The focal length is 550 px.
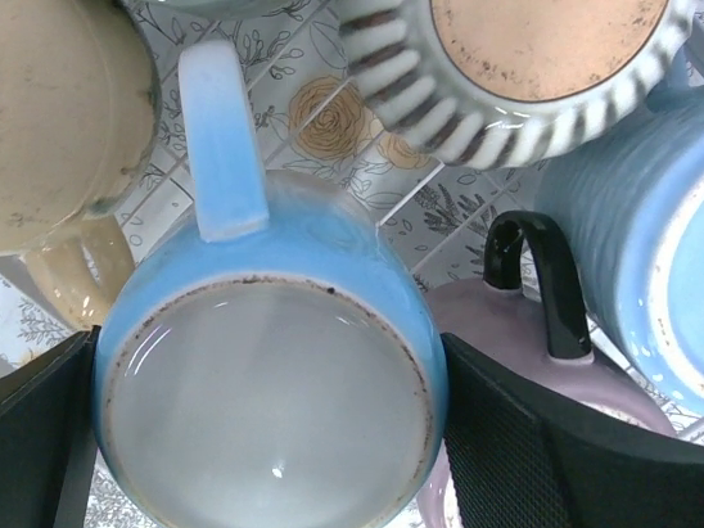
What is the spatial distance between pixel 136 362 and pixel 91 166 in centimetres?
7.4

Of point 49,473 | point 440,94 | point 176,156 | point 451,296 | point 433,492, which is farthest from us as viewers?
point 176,156

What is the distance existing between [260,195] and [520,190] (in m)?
0.203

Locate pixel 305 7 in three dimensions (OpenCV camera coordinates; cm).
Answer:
(-2.2, -11.8, 25.2)

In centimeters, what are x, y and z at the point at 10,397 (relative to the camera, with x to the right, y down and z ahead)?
(-5.8, 2.3, 8.7)

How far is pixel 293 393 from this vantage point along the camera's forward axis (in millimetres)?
110

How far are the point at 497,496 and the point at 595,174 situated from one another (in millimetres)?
121

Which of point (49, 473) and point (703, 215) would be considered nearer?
point (49, 473)

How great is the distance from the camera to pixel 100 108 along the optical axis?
0.147m

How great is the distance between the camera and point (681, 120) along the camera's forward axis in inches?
6.61

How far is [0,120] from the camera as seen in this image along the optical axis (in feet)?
0.425

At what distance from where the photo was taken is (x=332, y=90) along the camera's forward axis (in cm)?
26.3

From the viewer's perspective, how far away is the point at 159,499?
4.41 inches

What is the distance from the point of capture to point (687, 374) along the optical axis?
17.0 cm

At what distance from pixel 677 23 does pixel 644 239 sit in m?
0.056

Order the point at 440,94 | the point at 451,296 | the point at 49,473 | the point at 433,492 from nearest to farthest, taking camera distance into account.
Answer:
the point at 49,473, the point at 440,94, the point at 433,492, the point at 451,296

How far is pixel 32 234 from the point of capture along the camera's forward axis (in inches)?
6.00

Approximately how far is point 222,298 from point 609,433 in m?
0.066

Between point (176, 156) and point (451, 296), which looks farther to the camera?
point (176, 156)

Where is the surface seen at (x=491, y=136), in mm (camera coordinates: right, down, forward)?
(38, -36, 162)

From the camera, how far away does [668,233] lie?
158 mm

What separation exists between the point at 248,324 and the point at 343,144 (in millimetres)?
181

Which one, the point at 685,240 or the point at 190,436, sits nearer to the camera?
the point at 190,436
